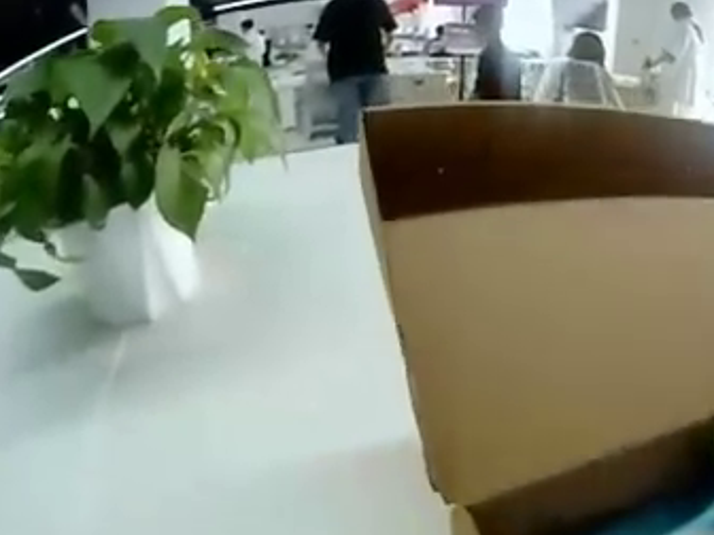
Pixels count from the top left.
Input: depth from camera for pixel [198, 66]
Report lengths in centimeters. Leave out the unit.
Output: 37.8
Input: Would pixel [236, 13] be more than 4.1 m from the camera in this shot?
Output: Yes.
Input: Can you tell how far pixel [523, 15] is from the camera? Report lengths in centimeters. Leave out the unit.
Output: 441.6
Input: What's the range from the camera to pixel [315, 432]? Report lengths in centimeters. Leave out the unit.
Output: 28.0
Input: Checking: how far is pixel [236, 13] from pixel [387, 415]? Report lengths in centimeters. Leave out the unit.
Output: 668.7
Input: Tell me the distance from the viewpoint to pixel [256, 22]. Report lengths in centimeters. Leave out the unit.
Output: 557.1
